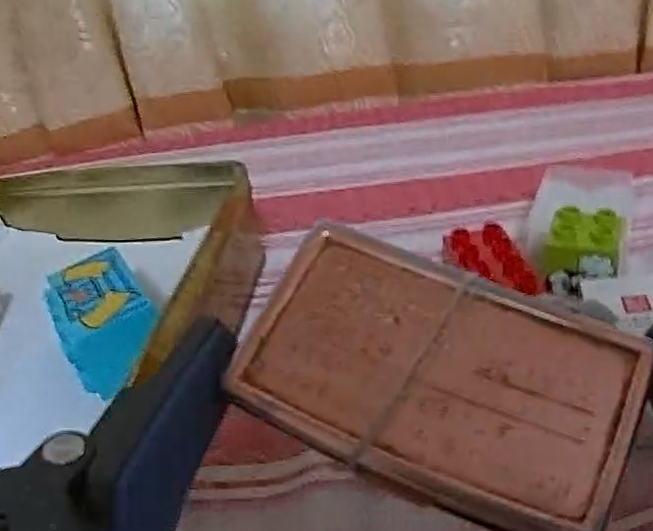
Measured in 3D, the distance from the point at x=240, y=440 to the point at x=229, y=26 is 41.0 cm.
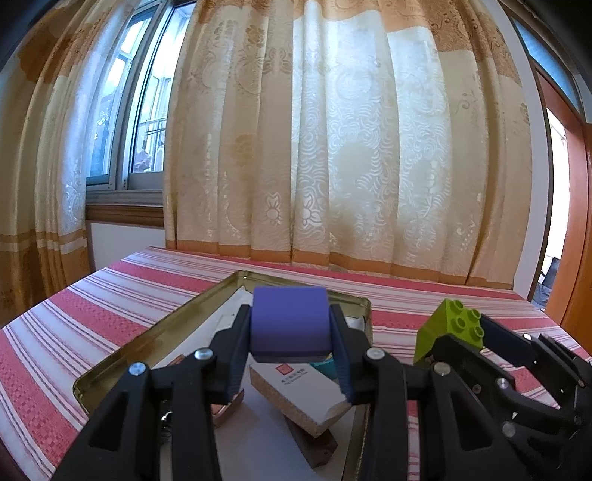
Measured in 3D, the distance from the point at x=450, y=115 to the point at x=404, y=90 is 12.8 cm.
